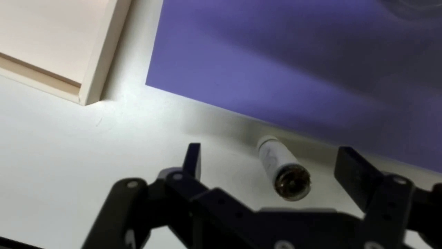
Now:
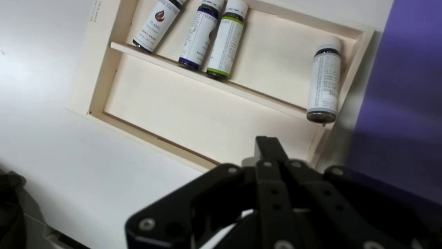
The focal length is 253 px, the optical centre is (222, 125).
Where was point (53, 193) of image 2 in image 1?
out of view
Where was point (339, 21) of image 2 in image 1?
out of view
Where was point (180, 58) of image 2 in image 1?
out of view
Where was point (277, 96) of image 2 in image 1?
out of view
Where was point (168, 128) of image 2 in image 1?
out of view
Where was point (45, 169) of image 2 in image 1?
out of view
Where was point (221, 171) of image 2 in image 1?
on the gripper
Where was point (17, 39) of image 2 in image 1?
out of view
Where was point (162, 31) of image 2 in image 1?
out of view
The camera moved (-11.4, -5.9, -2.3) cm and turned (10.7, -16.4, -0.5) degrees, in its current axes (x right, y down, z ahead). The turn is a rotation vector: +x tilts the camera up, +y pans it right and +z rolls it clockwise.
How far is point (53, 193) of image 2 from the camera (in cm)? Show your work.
Same point in image 1: out of view, so can't triangulate
Estimated depth ≈ 34.0 cm
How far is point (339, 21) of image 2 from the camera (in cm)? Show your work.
Same point in image 1: out of view, so can't triangulate
Estimated depth ≈ 22.8 cm
